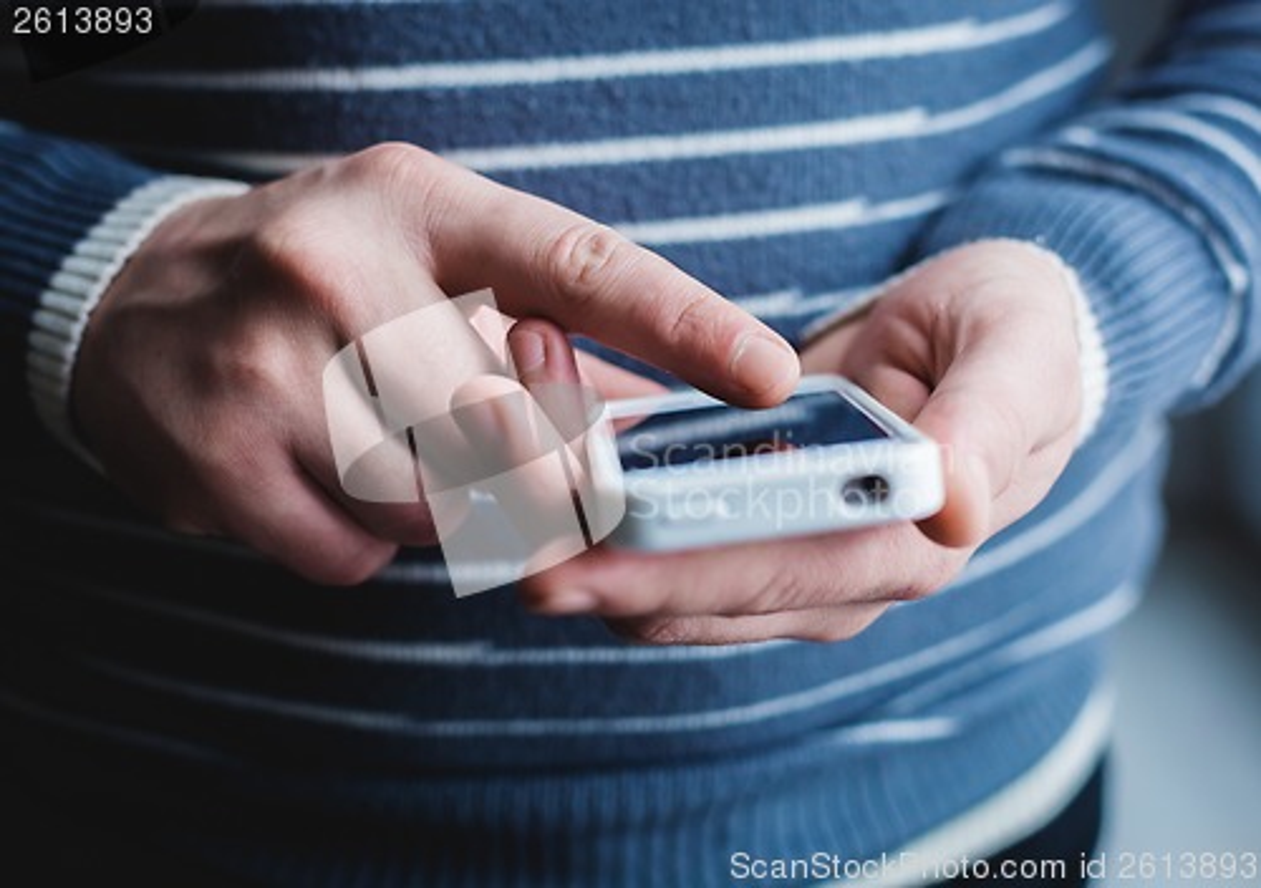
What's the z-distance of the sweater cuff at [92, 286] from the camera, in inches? 17.8 inches or so.
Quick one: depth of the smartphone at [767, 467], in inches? Roughly 14.4 inches from the viewpoint.
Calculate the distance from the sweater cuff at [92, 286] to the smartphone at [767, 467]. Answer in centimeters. About 17.7 centimeters apart.
